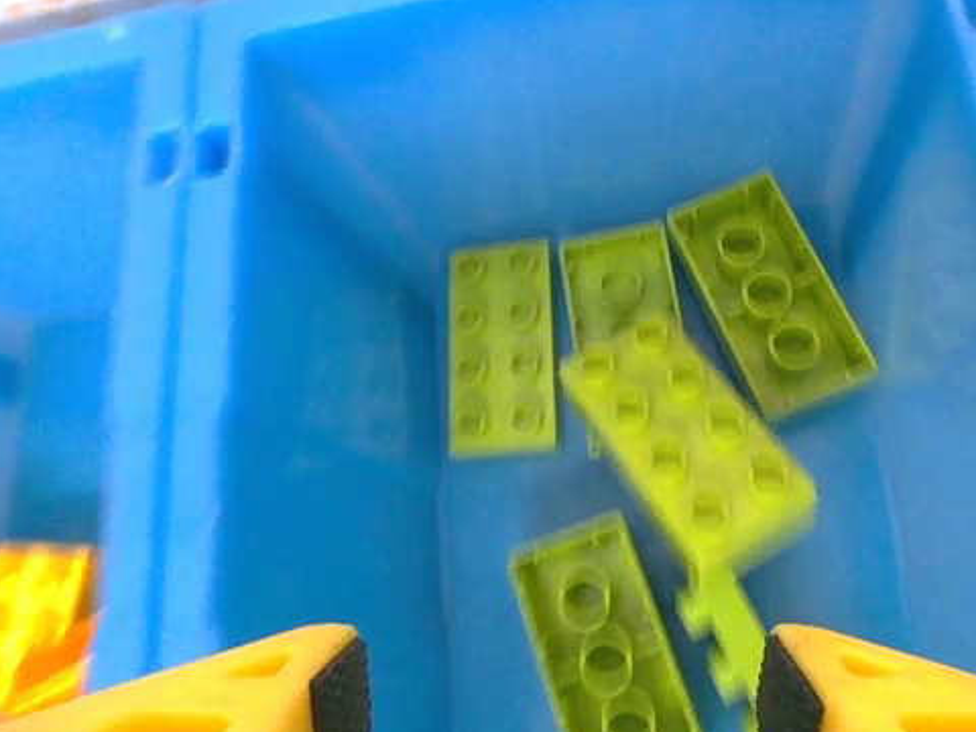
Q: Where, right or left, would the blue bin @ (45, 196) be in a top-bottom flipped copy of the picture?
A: Left
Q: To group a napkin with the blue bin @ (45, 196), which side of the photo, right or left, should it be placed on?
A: Left
